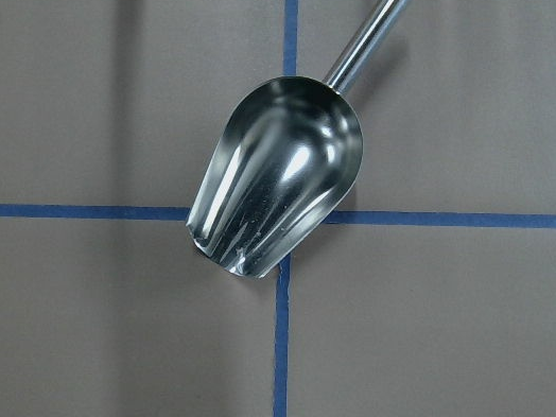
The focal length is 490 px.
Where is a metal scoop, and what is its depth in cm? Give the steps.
Location: (280, 191)
Opposite edges: (247, 95), (362, 145)
Size in pixels = sqrt((362 - 247)^2 + (145 - 95)^2) = 125 px
Actual size ≈ 8.5 cm
Distance from the camera = focal length * actual size / size in pixels = 490 * 8.5 / 125 = 33.3 cm
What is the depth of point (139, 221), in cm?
37.8
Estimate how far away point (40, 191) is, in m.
0.38
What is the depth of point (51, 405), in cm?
37.6
